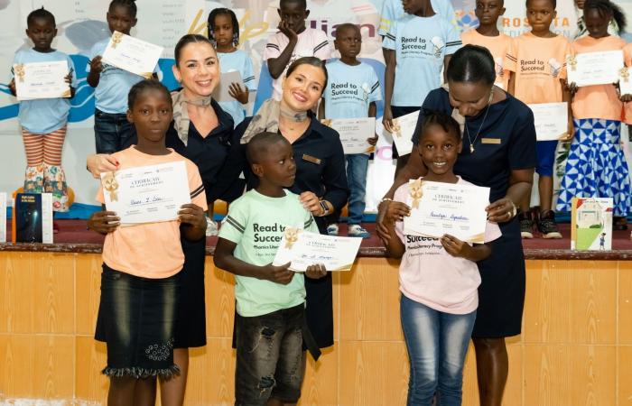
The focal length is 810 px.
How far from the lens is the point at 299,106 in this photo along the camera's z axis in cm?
366

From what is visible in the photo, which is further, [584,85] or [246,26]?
[246,26]

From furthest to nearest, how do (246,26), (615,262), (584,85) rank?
(246,26)
(584,85)
(615,262)

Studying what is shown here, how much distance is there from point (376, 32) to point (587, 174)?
2.39 metres

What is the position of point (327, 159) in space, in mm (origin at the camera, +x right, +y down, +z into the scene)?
(52, -201, 3740)

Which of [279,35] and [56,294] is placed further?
[279,35]

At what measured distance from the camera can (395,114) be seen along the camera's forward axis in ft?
20.4

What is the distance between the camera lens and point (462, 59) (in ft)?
10.9

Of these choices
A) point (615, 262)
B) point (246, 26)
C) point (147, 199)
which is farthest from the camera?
point (246, 26)

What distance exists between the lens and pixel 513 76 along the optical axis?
592 cm

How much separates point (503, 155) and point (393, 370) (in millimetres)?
1467

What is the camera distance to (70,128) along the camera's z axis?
7711 millimetres

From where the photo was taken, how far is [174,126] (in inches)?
146

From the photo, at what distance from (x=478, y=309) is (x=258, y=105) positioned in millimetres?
3927

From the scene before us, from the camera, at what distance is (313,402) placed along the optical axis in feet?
14.5

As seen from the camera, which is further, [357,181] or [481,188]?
[357,181]

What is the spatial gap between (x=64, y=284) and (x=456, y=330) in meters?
2.27

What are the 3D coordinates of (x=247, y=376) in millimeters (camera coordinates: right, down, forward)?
(-276, 703, 3293)

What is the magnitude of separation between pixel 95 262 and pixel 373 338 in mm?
1575

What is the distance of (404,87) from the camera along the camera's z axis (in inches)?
240

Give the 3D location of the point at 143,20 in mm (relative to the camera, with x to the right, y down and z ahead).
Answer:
(-1604, -1696, 7551)

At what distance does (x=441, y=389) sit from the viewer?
345 centimetres

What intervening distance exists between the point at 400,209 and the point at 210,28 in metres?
3.55
